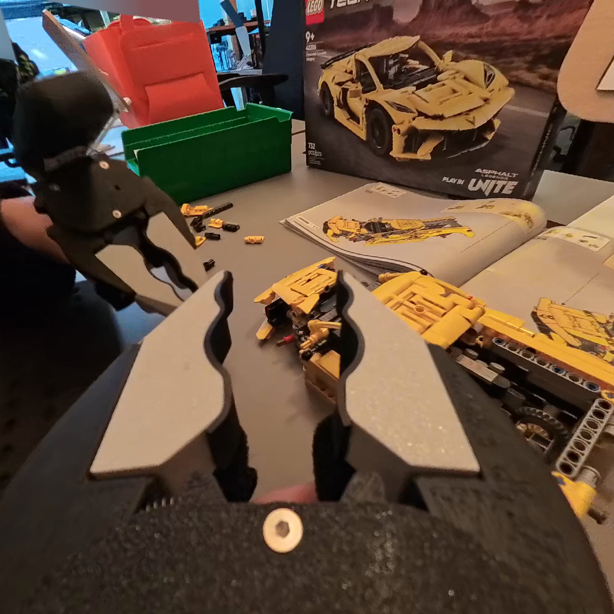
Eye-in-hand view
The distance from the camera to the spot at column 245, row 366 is 0.271 meters.
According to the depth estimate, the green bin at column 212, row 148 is 0.535 meters from the camera.
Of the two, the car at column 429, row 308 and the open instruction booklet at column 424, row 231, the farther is the open instruction booklet.
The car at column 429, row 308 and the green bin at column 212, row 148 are 0.483 meters apart.
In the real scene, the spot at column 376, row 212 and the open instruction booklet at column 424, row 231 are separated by 0.109 meters, point to point.
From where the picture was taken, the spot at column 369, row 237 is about 0.406 meters away.
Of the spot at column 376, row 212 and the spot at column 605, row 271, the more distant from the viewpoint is the spot at column 376, row 212.
